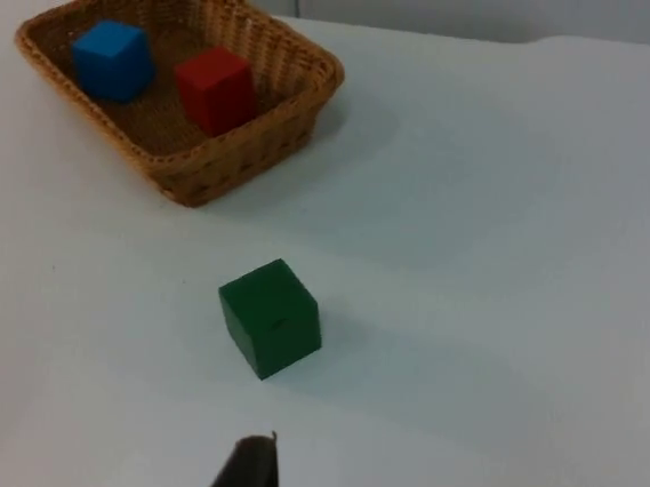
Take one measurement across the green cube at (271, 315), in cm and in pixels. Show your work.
Actual span ≈ 6.7 cm
Opposite edges: (250, 272), (295, 361)
Apparent span = √((295 − 250)² + (361 − 272)²) = 100 px
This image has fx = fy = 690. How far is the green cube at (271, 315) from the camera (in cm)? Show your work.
Distance = focal length × actual span ÷ apparent span = 690 × 6.7 ÷ 100 = 46.2 cm
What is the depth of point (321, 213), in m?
0.562
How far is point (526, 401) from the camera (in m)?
0.439
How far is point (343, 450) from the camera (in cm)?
42.6
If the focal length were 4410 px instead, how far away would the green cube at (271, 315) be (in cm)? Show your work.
Distance = focal length × actual span ÷ apparent span = 4410 × 6.7 ÷ 100 = 295.5 cm
